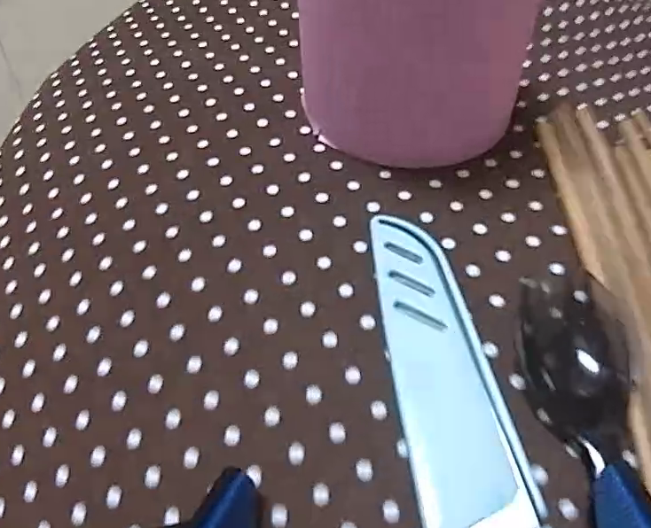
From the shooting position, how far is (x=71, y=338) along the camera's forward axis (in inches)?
5.60

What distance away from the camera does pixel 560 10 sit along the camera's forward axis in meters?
0.246

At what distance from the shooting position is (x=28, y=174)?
187 mm

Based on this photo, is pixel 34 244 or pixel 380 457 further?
pixel 34 244

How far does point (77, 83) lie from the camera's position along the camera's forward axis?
0.729ft

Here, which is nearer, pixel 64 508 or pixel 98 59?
pixel 64 508

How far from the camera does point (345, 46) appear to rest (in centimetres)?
15.8

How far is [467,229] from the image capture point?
6.23 inches

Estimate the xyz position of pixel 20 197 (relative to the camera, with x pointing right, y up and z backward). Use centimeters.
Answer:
(-11.5, 2.8, -18.1)

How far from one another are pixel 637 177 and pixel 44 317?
198 mm

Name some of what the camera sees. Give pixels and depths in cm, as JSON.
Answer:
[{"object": "polka-dot table", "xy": [110, 314], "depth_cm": 14.6}, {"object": "dark fork", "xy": [576, 359], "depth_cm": 12.1}, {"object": "light-blue sheathed knife", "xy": [482, 438], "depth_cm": 11.5}]

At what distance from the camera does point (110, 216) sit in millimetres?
169

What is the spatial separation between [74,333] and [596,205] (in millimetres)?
162

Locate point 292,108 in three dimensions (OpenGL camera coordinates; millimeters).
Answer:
(-13, 57, -196)

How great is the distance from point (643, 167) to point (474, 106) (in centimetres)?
6.8

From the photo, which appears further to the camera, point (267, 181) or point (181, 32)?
point (181, 32)

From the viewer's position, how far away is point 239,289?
14.9cm

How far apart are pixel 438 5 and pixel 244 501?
5.16 inches
